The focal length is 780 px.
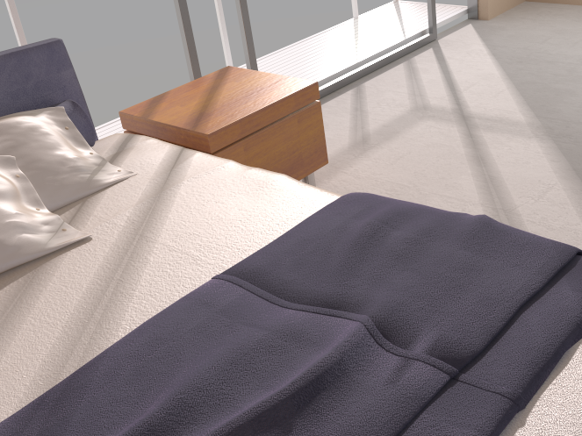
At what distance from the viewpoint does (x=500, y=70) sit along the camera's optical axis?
15.6 ft

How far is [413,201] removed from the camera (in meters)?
3.43

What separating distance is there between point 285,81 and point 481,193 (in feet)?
3.26

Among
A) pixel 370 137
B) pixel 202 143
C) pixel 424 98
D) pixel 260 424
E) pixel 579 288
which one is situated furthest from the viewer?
pixel 424 98

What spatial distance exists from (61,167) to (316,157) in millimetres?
1190

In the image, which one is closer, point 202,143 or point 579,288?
point 579,288

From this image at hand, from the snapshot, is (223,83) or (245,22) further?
(245,22)

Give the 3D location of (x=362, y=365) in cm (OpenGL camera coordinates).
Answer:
(15, -30, -158)

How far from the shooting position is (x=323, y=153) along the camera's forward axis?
3428mm

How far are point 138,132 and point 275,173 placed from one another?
0.94 meters

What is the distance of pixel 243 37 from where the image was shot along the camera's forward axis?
4228 millimetres

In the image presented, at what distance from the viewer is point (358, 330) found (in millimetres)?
1644

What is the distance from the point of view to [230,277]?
1.98 metres

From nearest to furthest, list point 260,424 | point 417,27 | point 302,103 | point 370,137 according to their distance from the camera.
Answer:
point 260,424 → point 302,103 → point 370,137 → point 417,27

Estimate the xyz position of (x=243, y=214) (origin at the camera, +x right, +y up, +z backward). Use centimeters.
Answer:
(-14, 1, -231)

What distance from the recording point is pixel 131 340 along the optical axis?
1817mm

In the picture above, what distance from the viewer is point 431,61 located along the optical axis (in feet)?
16.7

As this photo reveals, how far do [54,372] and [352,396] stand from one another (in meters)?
0.69

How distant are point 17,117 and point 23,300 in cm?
86

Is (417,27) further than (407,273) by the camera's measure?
Yes

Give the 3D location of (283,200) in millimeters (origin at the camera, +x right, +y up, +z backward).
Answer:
(-23, 53, -2354)

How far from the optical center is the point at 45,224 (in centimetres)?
235

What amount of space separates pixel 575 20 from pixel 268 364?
470cm
